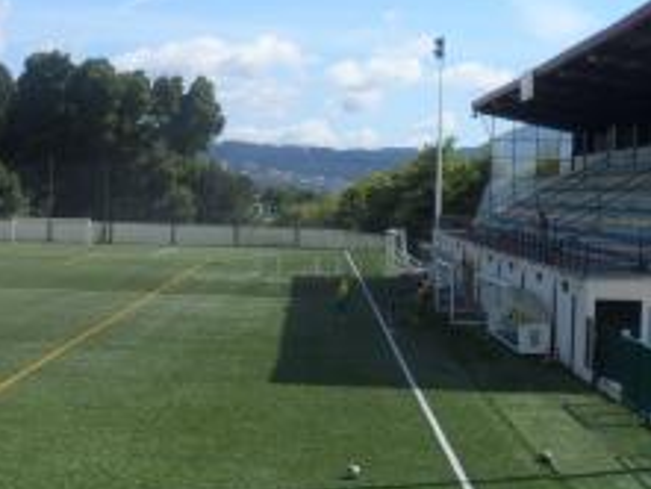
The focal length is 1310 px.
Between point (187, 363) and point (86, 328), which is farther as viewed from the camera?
point (86, 328)

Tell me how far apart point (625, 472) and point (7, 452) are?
8.58 m

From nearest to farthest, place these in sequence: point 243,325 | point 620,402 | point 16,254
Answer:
point 620,402 < point 243,325 < point 16,254

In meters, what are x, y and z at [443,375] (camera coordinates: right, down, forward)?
(2.43, 2.74, 27.89)

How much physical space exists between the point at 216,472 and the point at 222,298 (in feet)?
90.5

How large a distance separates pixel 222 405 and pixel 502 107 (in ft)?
141

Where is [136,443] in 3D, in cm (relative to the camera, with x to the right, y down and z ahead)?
(-275, 291, 1898)

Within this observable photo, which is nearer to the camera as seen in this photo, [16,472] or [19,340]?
[16,472]

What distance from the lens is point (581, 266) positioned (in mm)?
29436

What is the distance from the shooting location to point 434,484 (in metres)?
17.2

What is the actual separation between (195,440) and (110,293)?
2706 cm

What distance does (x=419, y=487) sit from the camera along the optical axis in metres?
17.0

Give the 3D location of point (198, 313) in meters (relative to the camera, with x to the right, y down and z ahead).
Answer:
(-3.81, 2.09, 39.23)

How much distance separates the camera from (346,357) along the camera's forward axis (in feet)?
98.5

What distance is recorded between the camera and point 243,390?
2452cm

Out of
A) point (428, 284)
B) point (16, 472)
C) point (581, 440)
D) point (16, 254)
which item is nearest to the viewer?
point (16, 472)

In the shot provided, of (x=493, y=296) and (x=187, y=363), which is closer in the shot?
(x=187, y=363)

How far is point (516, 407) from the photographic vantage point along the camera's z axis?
2414 cm

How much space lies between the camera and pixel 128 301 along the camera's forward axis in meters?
42.5

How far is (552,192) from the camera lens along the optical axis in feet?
188

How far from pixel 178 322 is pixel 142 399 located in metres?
13.5

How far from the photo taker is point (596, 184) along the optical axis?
2028 inches

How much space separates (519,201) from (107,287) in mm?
21227
